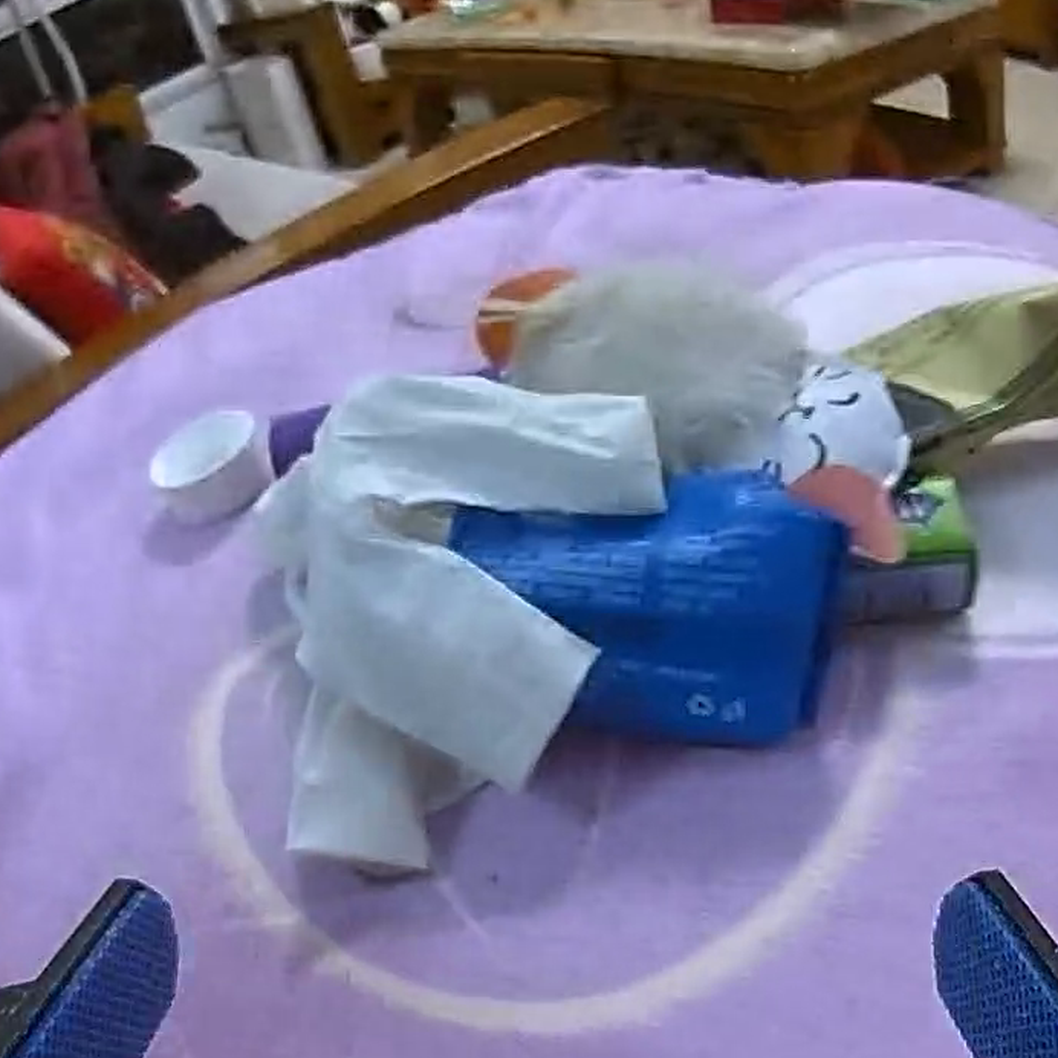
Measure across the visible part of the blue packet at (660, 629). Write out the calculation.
Physical size ≈ 4.2 cm
Opposite edges: (643, 516), (678, 741)
Apparent size = sqrt((678 - 643)^2 + (741 - 516)^2) = 228 px
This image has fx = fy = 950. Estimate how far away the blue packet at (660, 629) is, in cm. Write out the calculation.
Depth = focal length * physical size / apparent size = 950 * 4.2 / 228 = 17.5 cm
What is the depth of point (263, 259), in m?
0.814
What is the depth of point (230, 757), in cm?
21.0
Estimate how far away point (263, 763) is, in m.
0.207
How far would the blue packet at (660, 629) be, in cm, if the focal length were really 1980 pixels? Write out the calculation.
Depth = focal length * physical size / apparent size = 1980 * 4.2 / 228 = 36.5 cm
